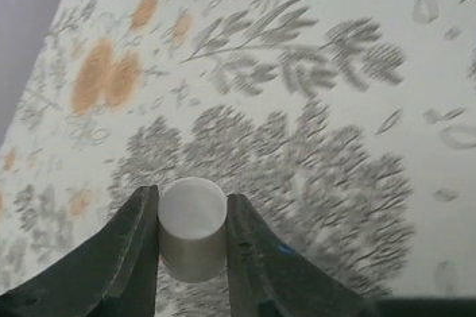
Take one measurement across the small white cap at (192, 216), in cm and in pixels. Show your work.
Real size ≈ 2.8 cm
Endpoints: (192, 177), (192, 282)
Size in pixels = 282 - 177 = 105 px
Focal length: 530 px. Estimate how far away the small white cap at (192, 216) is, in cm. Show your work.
Depth = focal length × real size / size in pixels = 530 × 2.8 / 105 = 14.1 cm
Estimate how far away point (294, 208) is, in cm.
15.5
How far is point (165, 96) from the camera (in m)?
0.233
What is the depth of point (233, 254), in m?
0.116
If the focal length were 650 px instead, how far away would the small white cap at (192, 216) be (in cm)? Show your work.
Depth = focal length × real size / size in pixels = 650 × 2.8 / 105 = 17.3 cm
